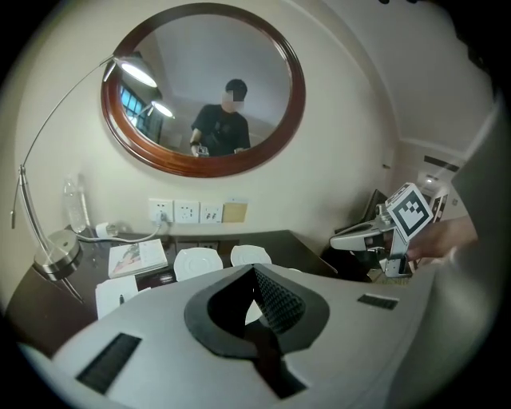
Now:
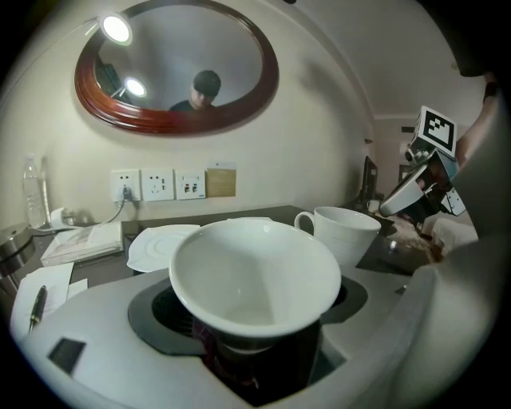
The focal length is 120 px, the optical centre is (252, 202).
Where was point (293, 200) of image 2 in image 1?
[292, 225]
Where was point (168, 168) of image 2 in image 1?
[195, 201]
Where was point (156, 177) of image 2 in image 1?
[186, 208]
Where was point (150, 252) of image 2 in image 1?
[186, 269]
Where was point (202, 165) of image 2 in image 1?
[221, 200]
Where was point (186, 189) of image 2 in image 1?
[207, 217]
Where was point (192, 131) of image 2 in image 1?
[215, 176]
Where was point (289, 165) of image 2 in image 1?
[294, 198]
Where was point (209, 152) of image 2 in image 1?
[228, 190]
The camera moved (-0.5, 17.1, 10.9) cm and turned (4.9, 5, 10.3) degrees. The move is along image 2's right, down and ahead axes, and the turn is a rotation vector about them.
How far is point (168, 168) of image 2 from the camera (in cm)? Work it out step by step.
Match in image 1: (195, 201)
Lens distortion: too large to triangulate
Depth by eye ~ 29.6 cm
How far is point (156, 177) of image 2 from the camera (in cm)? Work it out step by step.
Match in image 1: (186, 208)
Lens distortion: too large to triangulate
Depth by eye ~ 27.9 cm
